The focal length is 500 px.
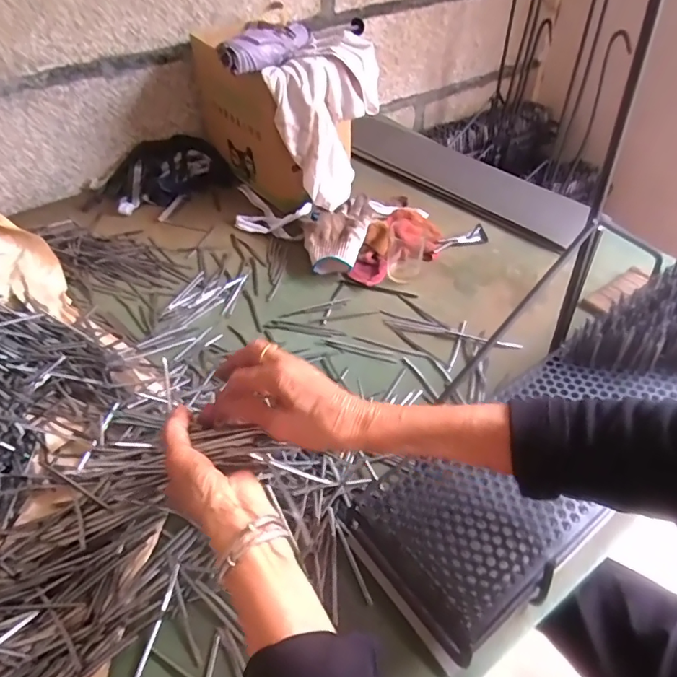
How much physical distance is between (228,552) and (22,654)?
24.0 centimetres

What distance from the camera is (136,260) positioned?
85.4 cm

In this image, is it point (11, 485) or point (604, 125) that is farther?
point (604, 125)

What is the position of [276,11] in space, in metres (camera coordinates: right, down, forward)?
(-0.131, -0.684, 1.051)

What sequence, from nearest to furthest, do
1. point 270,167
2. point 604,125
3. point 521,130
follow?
1. point 270,167
2. point 604,125
3. point 521,130

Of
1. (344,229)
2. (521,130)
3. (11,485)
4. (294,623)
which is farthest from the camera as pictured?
(521,130)

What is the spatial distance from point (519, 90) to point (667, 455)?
154.2cm

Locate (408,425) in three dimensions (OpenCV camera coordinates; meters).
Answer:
(0.054, 0.067, 0.389)

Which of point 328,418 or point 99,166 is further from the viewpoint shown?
point 99,166

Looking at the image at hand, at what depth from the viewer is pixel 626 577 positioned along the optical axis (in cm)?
54.0

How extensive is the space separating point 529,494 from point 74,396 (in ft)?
1.736

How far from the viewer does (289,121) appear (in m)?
0.811

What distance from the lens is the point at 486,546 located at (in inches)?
16.52

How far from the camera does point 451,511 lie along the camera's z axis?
17.36 inches

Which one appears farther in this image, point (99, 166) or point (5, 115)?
point (99, 166)

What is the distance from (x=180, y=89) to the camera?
3.364 feet

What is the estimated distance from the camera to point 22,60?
0.856 m

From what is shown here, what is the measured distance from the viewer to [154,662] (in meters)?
0.433

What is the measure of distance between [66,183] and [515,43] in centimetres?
122.9

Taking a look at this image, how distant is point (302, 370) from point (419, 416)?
0.345 feet

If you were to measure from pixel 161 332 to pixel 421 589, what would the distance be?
1.637ft

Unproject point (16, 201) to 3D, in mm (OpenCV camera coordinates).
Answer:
(-623, -266, 971)

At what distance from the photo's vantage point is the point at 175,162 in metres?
1.018
